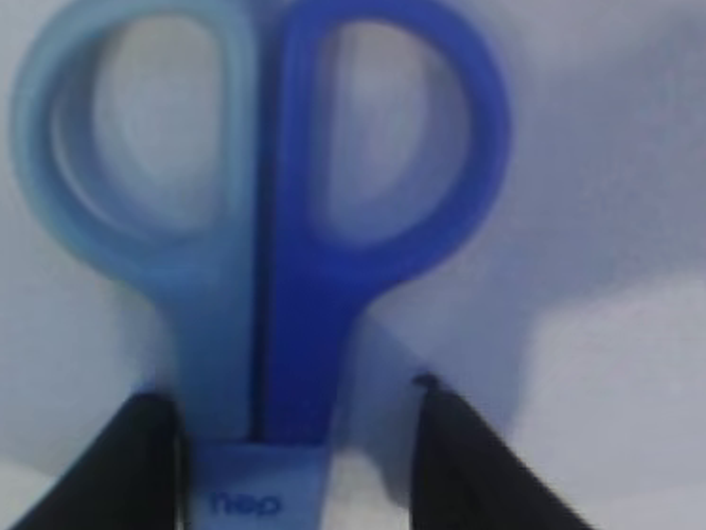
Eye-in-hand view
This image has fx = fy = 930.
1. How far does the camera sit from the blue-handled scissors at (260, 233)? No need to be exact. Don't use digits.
Ten centimetres.
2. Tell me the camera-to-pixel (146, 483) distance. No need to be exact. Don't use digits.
Ten centimetres.
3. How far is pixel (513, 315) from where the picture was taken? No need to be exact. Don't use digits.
Eleven centimetres.
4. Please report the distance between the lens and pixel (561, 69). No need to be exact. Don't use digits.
Ten centimetres.
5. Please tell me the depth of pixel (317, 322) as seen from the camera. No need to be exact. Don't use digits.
Ten centimetres.
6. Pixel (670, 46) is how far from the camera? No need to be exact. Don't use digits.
Ten centimetres.
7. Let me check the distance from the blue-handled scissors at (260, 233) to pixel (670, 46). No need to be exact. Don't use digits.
Five centimetres.
